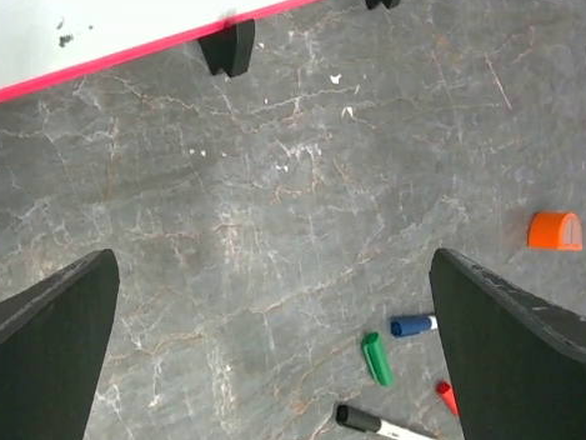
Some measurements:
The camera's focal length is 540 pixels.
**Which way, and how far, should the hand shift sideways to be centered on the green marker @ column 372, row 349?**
That's 6.7 cm to the right.

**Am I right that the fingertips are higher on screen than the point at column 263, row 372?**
Yes.

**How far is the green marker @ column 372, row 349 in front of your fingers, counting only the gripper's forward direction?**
Approx. 7.9 cm.

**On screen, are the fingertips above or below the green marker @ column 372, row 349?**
In the picture, the fingertips are above the green marker @ column 372, row 349.

